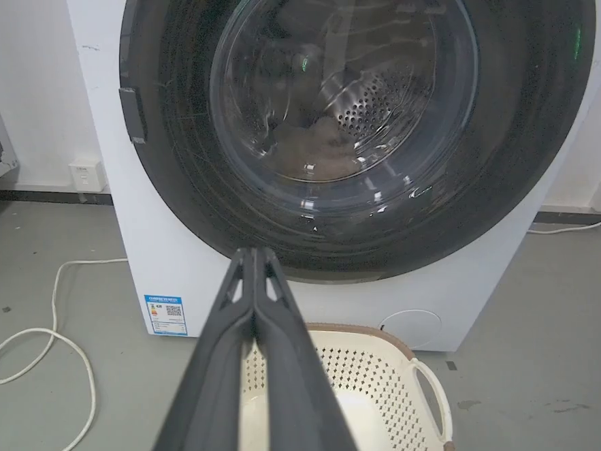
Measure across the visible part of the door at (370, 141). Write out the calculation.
Actual size ≈ 47.7 cm
Edge pixels: (132, 141), (563, 141)
Apparent size = 563 - 132 = 431 px
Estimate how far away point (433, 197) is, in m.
0.405
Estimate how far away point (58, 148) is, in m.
1.040
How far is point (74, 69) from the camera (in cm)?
88.4
